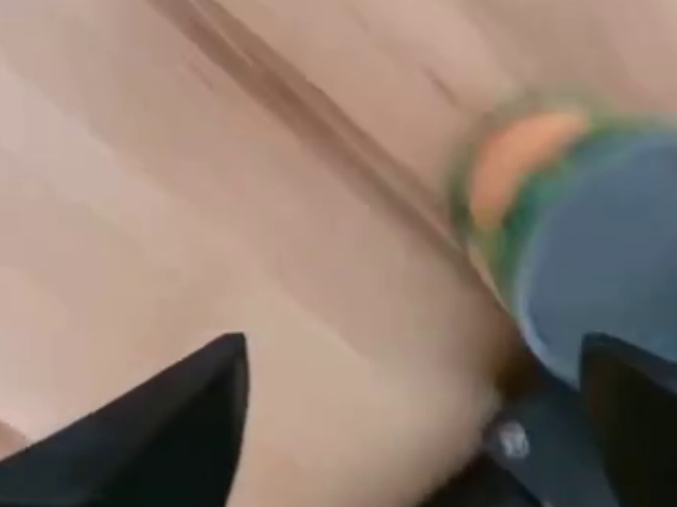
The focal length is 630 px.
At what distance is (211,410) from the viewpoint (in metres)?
0.086

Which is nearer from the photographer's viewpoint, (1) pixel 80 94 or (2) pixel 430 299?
(1) pixel 80 94

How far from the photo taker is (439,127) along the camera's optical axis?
18.6 centimetres

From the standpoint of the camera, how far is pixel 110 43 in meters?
0.166

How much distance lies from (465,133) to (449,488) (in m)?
0.132

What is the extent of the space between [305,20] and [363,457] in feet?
0.483

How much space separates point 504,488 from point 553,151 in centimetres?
12.7

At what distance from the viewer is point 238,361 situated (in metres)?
0.100

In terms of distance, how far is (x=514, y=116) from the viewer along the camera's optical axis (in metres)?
0.187

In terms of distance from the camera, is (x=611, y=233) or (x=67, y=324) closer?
(x=611, y=233)

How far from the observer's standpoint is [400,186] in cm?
19.1

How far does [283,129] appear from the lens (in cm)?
18.0

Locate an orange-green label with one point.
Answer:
[633,234]

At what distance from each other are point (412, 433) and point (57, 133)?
0.150m

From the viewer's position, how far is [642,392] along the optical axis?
0.282 feet

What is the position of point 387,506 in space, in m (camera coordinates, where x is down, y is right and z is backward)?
(0.094, 0.018, -0.235)

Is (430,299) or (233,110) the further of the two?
(430,299)

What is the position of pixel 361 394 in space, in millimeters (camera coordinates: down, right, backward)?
(48, 8, -216)
